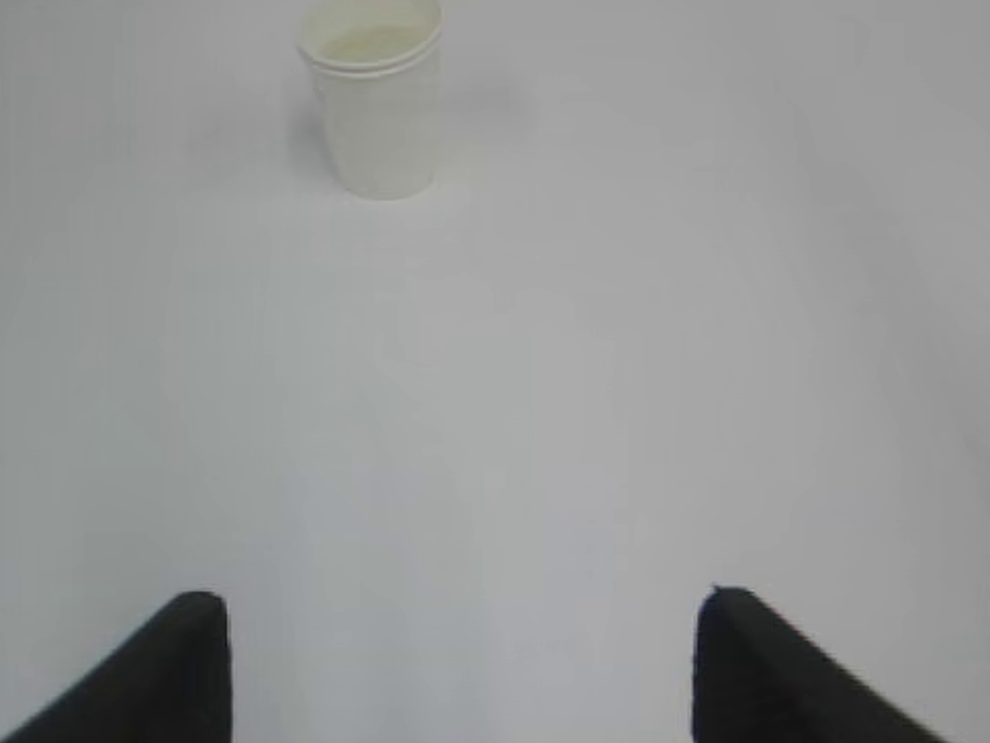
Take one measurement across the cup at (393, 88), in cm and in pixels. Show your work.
True size ≈ 5.7 cm
Endpoints: (316, 86), (437, 90)
Size in the image = √((437 − 316)² + (90 − 86)²) = 121 px
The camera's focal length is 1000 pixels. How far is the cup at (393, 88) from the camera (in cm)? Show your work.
Depth = focal length × true size ÷ size in the image = 1000 × 5.7 ÷ 121 = 47.1 cm
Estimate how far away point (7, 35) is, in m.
0.62
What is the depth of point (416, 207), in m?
0.52
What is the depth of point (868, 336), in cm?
45.5
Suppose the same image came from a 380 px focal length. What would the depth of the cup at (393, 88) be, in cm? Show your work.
Depth = focal length × true size ÷ size in the image = 380 × 5.7 ÷ 121 = 17.9 cm
